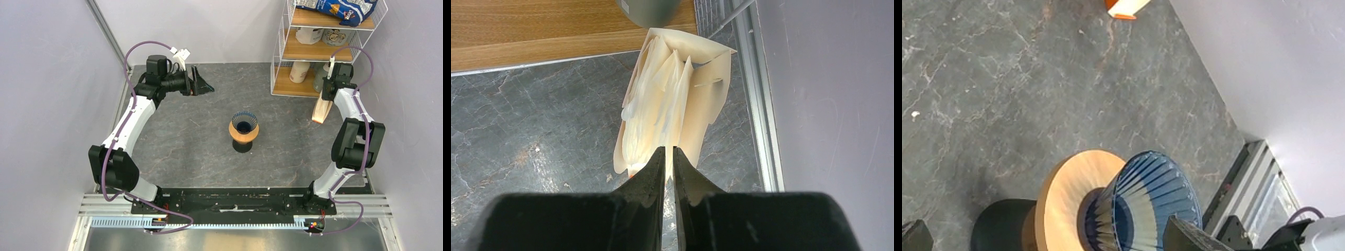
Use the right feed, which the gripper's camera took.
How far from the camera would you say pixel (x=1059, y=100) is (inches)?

21.5 in.

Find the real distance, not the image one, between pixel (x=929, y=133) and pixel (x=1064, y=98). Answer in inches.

7.4 in.

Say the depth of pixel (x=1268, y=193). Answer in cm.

87.0 cm.

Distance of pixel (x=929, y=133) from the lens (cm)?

41.0 cm.

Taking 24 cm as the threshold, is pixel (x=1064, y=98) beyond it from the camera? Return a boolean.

True

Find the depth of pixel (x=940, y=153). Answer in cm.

41.3 cm.

